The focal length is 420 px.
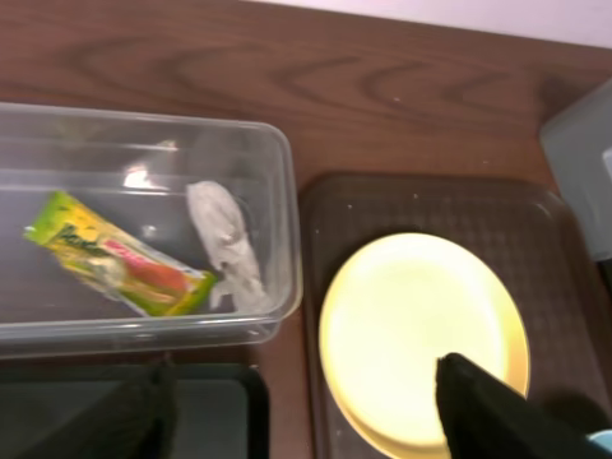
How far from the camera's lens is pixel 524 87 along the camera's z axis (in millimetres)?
511

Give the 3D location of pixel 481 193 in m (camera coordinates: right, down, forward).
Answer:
(0.179, -0.037, 0.425)

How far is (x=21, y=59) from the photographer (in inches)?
14.07

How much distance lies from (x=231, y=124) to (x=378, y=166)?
18.4cm

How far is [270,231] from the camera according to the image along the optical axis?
0.911 ft

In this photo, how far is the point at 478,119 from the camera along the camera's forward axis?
18.56 inches

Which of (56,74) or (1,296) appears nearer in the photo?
(1,296)

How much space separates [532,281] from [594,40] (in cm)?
38.7

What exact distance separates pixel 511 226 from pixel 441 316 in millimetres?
133

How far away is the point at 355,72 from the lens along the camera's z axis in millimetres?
449

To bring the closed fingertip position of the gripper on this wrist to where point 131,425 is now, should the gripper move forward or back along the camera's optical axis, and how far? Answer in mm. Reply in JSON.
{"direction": "back", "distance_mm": 20}

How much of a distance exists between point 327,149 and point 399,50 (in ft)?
0.567

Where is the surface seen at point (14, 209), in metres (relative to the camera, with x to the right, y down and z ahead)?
(-0.216, -0.015, 0.303)

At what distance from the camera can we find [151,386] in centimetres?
8.3

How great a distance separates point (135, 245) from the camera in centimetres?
30.5

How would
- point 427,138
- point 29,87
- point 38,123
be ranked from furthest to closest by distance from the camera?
1. point 427,138
2. point 29,87
3. point 38,123

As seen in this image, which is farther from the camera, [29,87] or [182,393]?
[29,87]

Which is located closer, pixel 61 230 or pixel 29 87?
pixel 61 230

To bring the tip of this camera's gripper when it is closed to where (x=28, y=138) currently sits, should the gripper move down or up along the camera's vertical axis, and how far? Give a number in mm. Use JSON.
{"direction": "up", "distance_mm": 92}

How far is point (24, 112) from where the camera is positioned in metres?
0.243

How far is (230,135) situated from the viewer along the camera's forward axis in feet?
0.917

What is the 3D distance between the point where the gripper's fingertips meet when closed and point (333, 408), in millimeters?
247

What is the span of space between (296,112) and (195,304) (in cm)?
21.3

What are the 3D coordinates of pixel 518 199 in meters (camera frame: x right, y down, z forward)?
(0.223, -0.032, 0.436)

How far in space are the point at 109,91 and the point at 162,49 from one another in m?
0.069

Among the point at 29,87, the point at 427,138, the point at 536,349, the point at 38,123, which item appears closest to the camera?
the point at 38,123

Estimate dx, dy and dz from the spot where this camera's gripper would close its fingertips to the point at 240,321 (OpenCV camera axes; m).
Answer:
(-0.036, 0.018, 0.139)
